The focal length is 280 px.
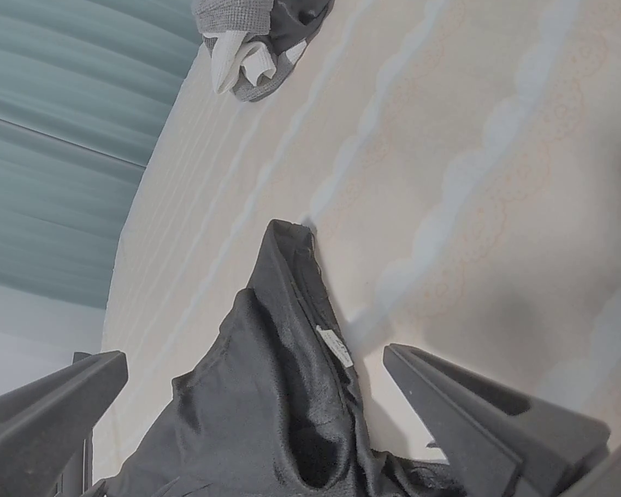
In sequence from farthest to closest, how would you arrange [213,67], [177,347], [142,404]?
[142,404] → [177,347] → [213,67]

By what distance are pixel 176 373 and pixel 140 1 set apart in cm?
151.8

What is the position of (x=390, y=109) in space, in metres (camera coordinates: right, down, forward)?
(0.048, -0.077, 0.150)

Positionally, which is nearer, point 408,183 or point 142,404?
point 408,183

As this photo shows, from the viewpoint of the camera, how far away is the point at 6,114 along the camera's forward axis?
0.85m

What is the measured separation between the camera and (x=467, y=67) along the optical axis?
11.6cm

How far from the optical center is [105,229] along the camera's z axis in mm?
1646

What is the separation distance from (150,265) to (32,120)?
141.9 cm

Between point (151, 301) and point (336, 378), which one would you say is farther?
point (151, 301)

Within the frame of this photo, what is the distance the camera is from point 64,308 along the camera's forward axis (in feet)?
6.27

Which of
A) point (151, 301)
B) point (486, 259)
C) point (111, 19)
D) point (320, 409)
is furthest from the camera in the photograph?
point (111, 19)

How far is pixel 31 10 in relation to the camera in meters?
0.60

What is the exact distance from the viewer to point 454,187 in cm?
11.8

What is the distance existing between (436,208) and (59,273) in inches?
102.24

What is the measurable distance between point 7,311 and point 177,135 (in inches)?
94.85

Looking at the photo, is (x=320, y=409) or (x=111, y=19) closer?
(x=320, y=409)

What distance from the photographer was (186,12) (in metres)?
0.97

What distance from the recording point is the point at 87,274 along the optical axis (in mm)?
1845

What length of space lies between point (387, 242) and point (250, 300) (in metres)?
0.09

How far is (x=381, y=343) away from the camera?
0.13 m

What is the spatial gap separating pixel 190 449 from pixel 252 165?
0.26 metres

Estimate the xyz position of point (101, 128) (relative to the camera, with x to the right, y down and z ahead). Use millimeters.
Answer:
(-1126, -649, 1188)

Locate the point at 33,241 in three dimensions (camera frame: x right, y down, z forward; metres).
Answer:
(-1.975, 0.014, 1.436)
